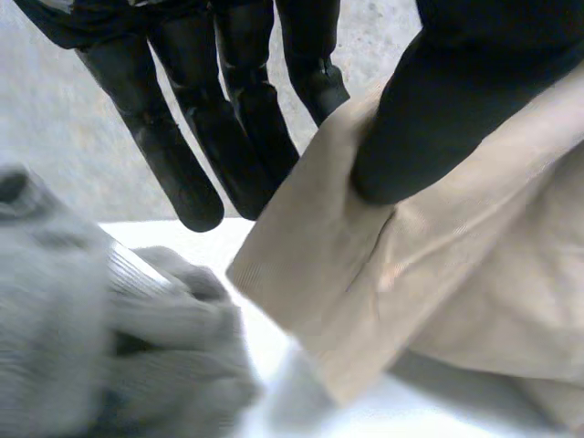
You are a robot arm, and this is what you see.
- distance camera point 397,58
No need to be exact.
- 71 centimetres.
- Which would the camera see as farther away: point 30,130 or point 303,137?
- Point 303,137.
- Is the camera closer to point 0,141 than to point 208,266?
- No.
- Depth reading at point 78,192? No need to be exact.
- 62 centimetres.
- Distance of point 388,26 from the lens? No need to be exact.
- 69 centimetres.
